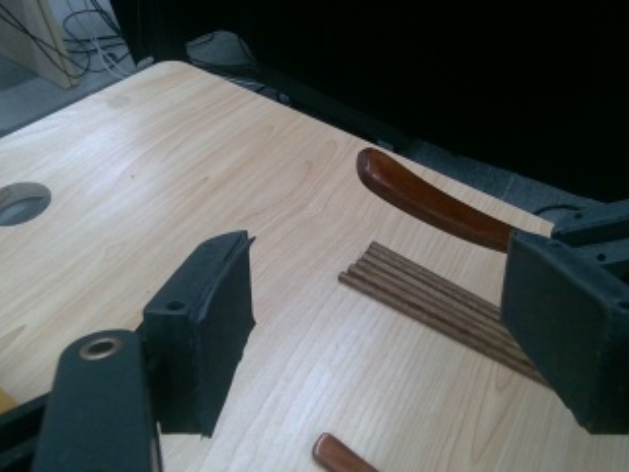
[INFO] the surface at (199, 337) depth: 71 millimeters
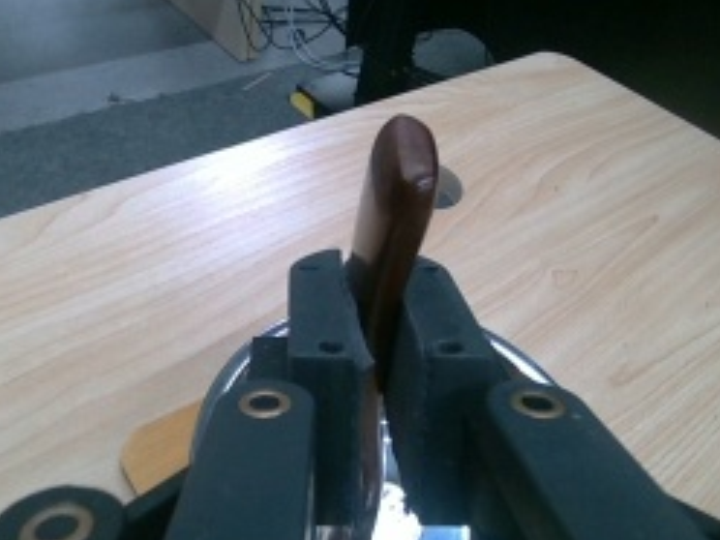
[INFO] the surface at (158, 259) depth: 305 millimeters
